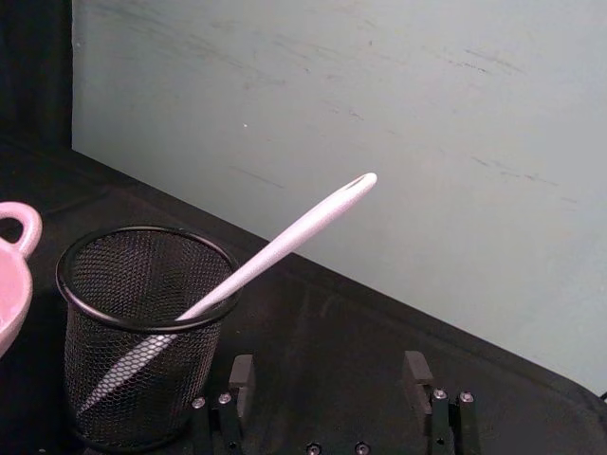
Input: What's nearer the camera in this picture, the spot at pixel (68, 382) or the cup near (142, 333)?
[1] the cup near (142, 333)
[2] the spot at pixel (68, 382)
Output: [1]
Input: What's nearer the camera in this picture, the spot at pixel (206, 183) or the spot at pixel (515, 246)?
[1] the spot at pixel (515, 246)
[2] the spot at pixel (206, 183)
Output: [1]
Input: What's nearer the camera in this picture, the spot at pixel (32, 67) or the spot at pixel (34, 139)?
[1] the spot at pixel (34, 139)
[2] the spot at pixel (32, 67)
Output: [1]
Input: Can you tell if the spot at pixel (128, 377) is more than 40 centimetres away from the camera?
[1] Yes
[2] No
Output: [2]
